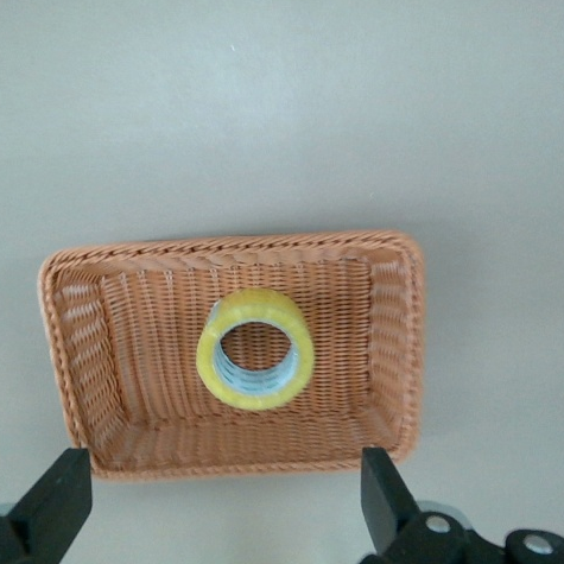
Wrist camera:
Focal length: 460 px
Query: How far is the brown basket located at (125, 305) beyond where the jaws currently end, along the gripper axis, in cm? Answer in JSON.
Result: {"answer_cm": 30.8}
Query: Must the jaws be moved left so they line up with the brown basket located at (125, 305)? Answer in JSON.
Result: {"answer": true}
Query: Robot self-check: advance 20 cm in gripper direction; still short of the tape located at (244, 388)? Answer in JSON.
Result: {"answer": true}
